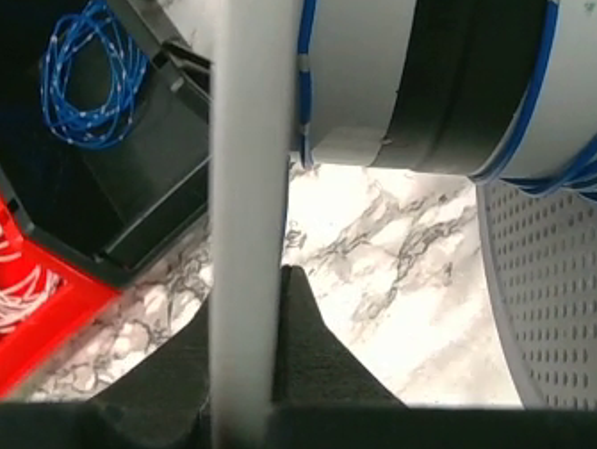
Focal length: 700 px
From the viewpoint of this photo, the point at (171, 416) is 3 inches away.
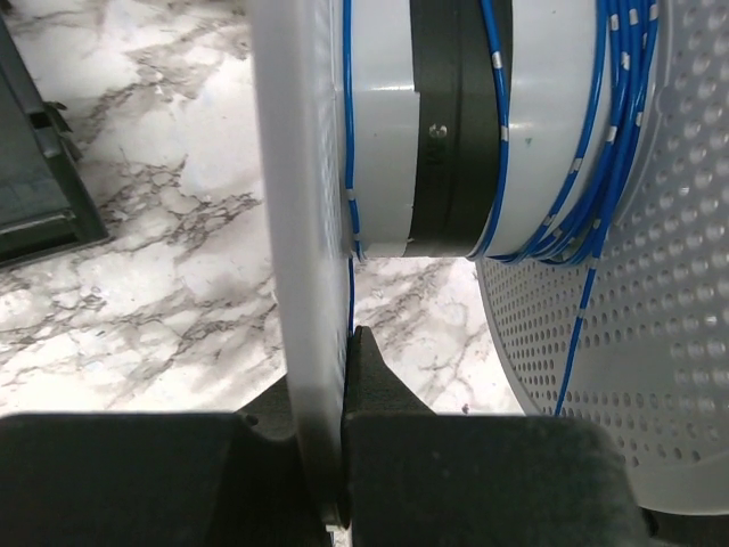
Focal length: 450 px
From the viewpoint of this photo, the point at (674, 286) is 3 inches away.
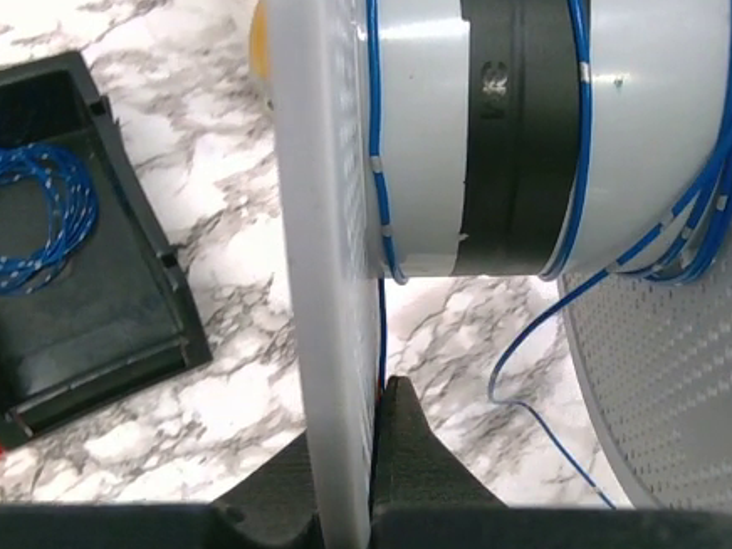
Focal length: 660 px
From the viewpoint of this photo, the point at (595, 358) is 6 inches away.
